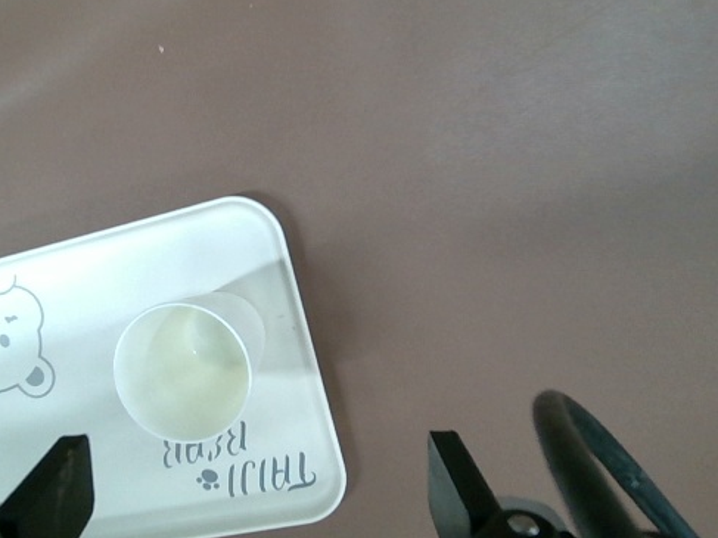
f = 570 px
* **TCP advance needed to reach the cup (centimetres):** 21.1
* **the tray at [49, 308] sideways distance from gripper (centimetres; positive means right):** -16.2
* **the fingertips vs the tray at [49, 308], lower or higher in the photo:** lower
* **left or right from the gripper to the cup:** left
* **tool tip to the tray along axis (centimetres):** 23.8
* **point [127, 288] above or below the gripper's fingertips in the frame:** above
